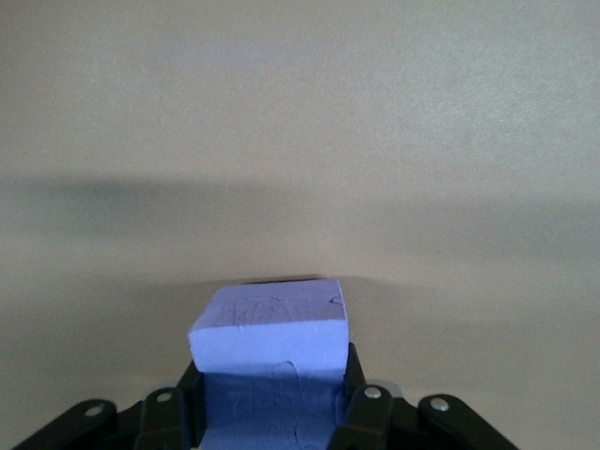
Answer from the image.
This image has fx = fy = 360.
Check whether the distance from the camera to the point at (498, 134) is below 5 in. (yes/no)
No
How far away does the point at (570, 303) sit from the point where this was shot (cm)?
19.6 cm
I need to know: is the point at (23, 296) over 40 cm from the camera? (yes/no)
No
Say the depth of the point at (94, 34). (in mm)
169 mm
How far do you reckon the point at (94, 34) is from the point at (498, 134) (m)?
0.200 m
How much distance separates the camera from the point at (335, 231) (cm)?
18.8 cm
